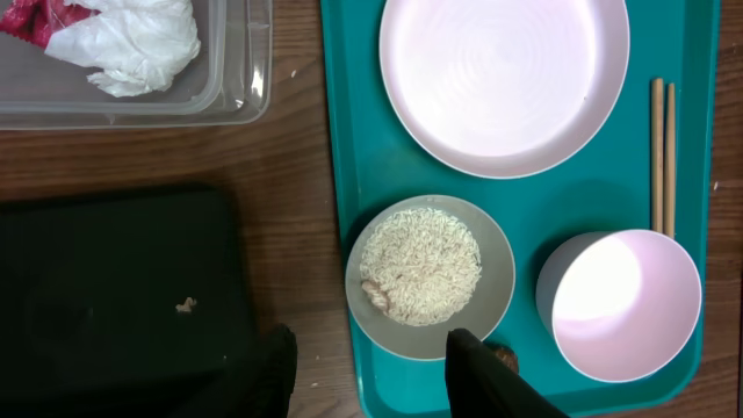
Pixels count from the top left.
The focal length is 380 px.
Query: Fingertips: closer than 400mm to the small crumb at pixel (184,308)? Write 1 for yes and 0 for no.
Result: 1
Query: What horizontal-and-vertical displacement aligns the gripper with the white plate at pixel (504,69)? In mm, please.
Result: 102mm to the right, then 42mm up.
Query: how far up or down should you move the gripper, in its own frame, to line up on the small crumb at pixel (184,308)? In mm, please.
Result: 126mm down.
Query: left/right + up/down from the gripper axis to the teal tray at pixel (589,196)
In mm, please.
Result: 181mm to the right, then 56mm down.
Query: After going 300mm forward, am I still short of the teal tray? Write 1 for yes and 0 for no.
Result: 0
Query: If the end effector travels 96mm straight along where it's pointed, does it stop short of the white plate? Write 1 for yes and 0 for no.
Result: 1
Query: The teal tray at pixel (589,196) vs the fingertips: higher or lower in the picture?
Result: Higher.
